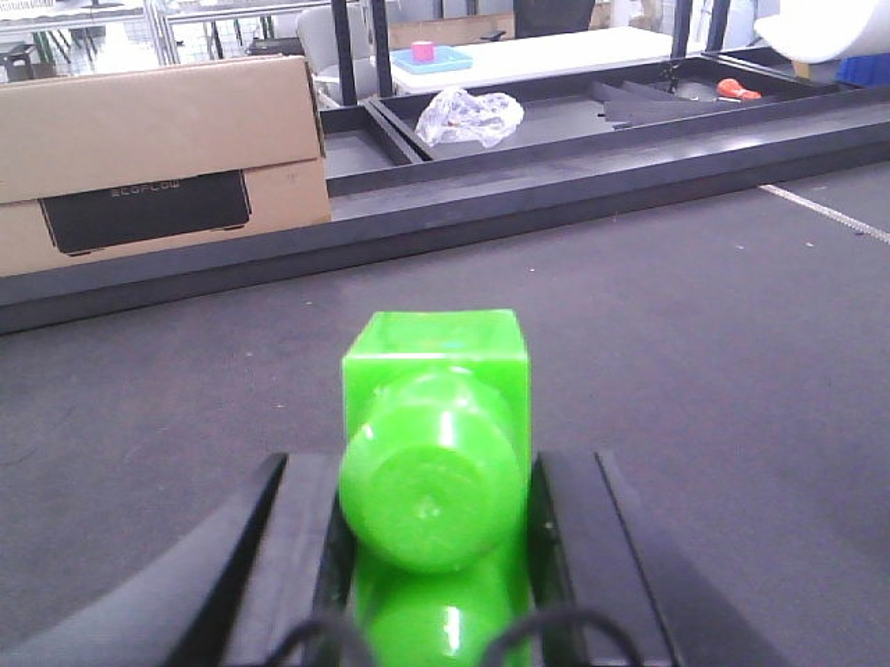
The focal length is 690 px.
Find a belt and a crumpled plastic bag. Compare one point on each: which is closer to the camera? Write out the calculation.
Belt: at (723, 320), depth ≈ 82.9 cm
Crumpled plastic bag: at (472, 116), depth ≈ 184.3 cm
Comparison: 82.9 < 184.3
Closer to the camera: belt
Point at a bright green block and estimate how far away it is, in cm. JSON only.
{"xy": [434, 363], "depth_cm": 10.8}
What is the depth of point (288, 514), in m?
0.10
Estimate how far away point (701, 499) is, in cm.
58.7
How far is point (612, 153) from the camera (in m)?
1.38
